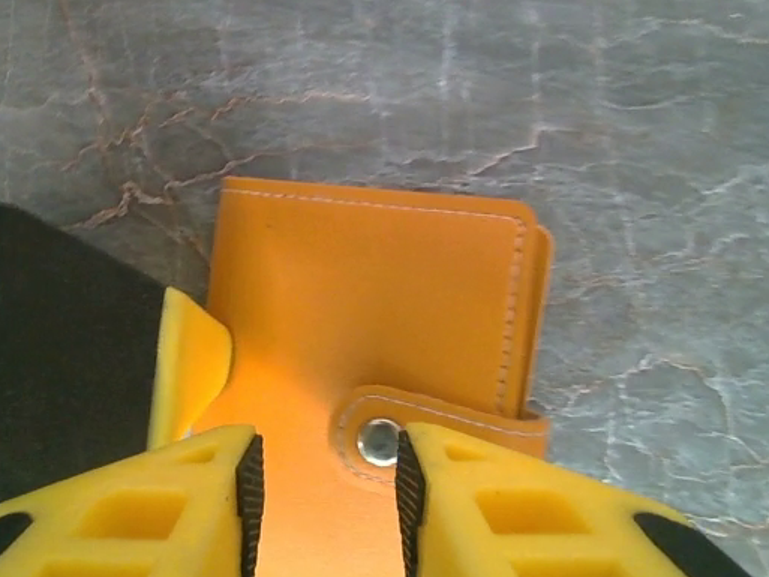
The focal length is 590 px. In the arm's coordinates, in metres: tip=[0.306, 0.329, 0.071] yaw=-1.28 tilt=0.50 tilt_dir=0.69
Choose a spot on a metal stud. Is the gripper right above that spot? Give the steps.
Metal stud: at (377, 439)
Going straight down, the gripper lands at: (362, 393)
Gap right in the picture ≈ 0.003 m
Gap up in the picture ≈ -0.010 m
Picture right, in the arm's axes = (cos(yaw), sin(yaw)) = (cos(-1.28), sin(-1.28)) = (0.287, -0.958)
Picture up, in the arm's axes = (-sin(yaw), cos(yaw)) = (0.958, 0.287)
Move = gap right · picture right + gap up · picture up = 0.003 · (0.287, -0.958) + (-0.010) · (0.958, 0.287) = (-0.009, -0.006) m
Target = tip + move = (0.306, 0.329) + (-0.009, -0.006) = (0.297, 0.323) m
Length of the move = √((-0.009)² + (-0.006)²) = 0.011 m
Lined up (within 0.02 m)? 0.011 < 0.02, so yes
